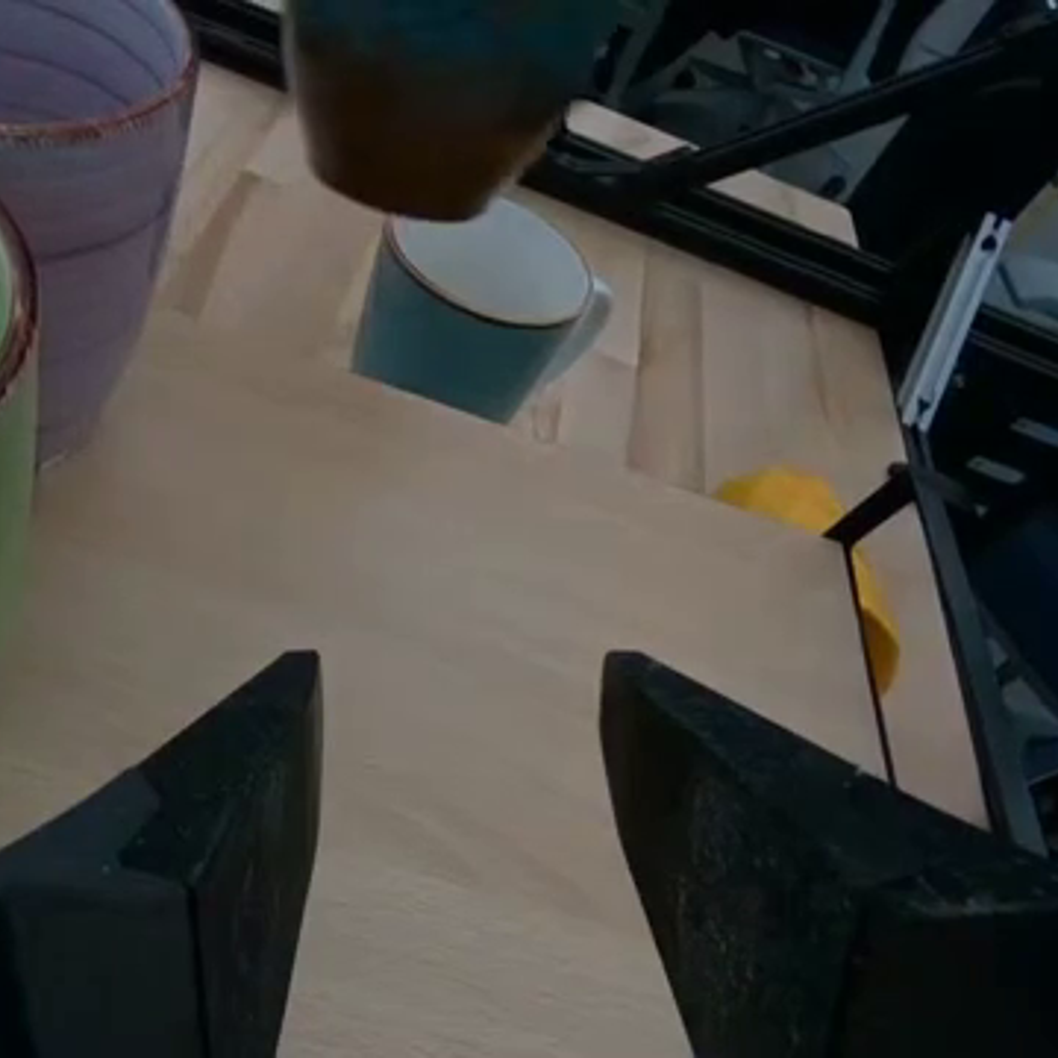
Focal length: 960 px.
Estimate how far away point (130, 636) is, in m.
0.218
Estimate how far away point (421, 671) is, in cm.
23.6
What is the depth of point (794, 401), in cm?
63.7
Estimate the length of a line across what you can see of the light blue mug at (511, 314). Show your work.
Actual span ~ 10.5 cm
Opposite edges: (376, 269), (591, 341)
Span in pixels = sqrt((591 - 376)**2 + (341 - 269)**2) = 227 px
